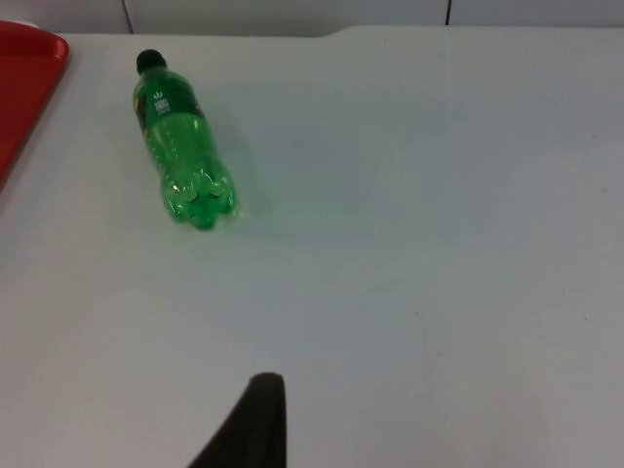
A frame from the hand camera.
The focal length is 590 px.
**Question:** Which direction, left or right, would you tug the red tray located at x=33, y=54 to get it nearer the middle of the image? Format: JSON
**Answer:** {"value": "right"}

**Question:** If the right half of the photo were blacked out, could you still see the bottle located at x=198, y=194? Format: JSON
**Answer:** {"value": "yes"}

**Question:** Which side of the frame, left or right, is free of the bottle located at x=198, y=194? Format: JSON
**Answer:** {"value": "right"}

